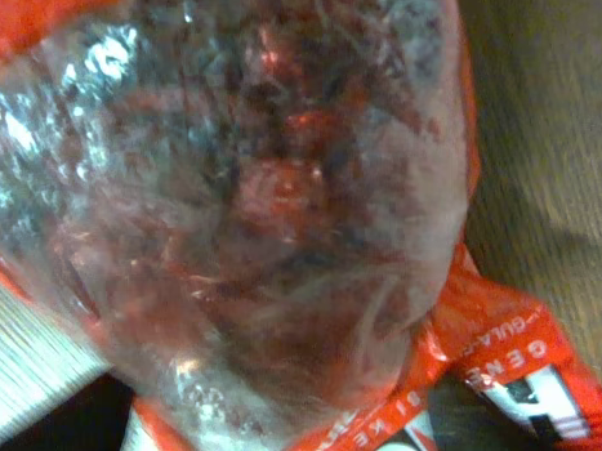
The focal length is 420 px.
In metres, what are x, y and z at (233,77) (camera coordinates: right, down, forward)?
(-0.012, -0.027, 0.075)

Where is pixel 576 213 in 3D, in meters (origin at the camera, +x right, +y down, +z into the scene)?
(0.070, -0.003, 0.110)

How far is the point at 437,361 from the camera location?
0.087m

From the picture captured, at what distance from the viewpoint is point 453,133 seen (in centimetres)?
8.7

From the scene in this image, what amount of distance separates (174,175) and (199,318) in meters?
0.028

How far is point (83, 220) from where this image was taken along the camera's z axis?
78 millimetres

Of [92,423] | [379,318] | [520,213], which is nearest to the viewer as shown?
[92,423]

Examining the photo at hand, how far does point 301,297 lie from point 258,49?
1.83 inches

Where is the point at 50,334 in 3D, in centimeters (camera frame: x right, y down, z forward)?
(-6.5, 2.9, 10.5)

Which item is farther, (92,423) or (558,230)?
(558,230)

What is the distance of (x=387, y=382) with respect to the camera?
90mm

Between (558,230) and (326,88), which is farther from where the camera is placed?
(558,230)

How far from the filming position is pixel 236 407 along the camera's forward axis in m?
0.086

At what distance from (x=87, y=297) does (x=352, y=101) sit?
6.4 centimetres

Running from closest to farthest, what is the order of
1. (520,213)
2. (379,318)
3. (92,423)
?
1. (92,423)
2. (379,318)
3. (520,213)

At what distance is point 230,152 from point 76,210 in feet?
0.104

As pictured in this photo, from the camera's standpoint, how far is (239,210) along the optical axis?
7.7 cm

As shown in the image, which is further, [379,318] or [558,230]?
[558,230]

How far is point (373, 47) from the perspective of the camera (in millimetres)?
77

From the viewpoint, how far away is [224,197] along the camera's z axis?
3.02 inches

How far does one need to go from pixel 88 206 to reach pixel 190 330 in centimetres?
3.1

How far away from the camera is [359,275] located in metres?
0.083

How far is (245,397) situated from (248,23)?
0.072 m
